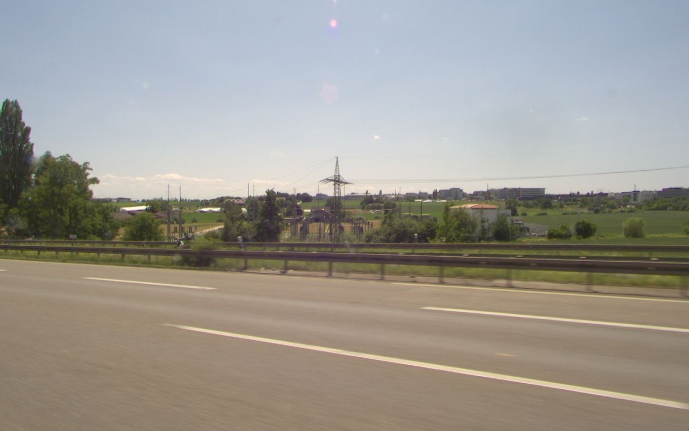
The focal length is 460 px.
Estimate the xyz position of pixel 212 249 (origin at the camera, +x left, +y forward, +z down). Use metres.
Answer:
(5.48, 18.77, 1.35)

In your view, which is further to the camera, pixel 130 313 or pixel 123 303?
pixel 123 303

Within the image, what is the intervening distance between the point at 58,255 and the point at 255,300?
19421 mm

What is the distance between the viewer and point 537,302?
405 inches

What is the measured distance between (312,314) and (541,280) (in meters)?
9.33

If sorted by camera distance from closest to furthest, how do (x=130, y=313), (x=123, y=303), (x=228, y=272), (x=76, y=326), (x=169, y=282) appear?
(x=76, y=326)
(x=130, y=313)
(x=123, y=303)
(x=169, y=282)
(x=228, y=272)

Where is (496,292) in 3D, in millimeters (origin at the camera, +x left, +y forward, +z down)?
(-3781, 11725, 1872)

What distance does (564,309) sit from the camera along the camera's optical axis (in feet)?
30.6

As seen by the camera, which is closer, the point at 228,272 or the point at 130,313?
the point at 130,313

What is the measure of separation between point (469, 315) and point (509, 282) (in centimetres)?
562

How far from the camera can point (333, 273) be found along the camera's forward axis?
666 inches

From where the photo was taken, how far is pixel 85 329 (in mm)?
6933

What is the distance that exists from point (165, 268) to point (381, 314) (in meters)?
13.3

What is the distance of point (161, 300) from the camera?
9859 mm

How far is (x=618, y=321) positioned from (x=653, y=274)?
14.5 feet

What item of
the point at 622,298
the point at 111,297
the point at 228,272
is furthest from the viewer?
the point at 228,272

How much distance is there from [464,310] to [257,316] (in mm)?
4057

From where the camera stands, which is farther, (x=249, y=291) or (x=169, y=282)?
(x=169, y=282)

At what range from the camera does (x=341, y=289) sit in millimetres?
12177

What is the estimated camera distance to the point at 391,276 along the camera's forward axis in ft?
52.5

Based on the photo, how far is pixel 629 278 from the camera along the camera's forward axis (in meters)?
14.2

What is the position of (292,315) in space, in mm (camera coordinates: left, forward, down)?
(946, 8268, 1742)

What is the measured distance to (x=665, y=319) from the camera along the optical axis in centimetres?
839
